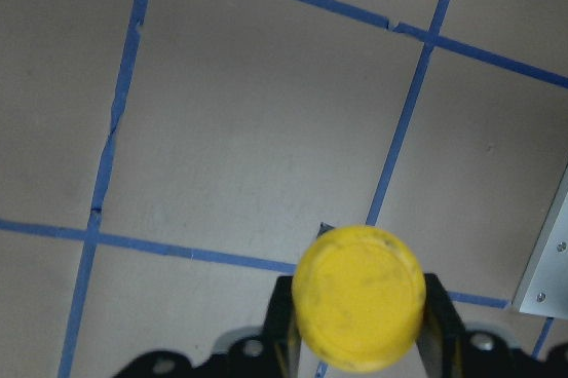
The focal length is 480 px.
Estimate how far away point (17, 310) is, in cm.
40.5
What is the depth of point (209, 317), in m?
0.45
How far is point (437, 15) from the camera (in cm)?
42.0
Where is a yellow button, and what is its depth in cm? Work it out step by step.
Position in the image: (360, 279)
Edges: (296, 309), (424, 288)
Span in pixels = √((424 − 296)² + (309 − 288)²) = 130 px
Physical span ≈ 3.8 cm
Distance = focal length × physical span ÷ span in pixels = 480 × 3.8 ÷ 130 = 14.0 cm
